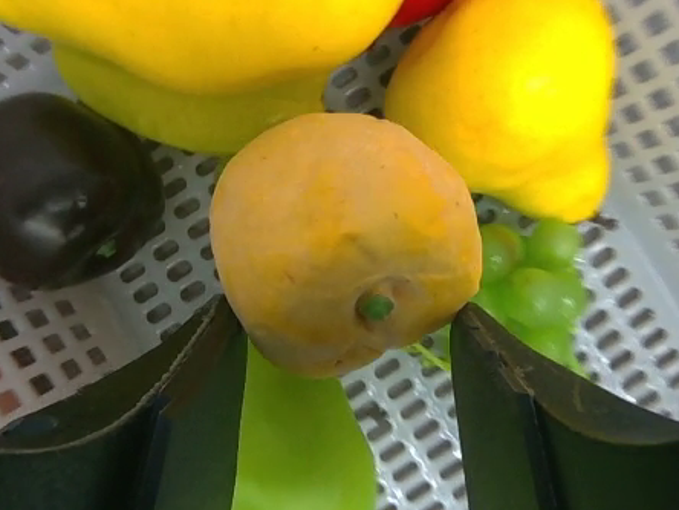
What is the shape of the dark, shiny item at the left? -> Rounded, like a ball
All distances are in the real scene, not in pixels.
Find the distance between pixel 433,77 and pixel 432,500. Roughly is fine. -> Approximately 0.16 m.
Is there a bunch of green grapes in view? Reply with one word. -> Yes
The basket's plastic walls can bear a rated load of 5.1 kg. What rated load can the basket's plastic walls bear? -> 5.1 kg
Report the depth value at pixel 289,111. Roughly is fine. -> Depth: 0.19 m.
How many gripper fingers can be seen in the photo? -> Two gripper fingers can be seen.
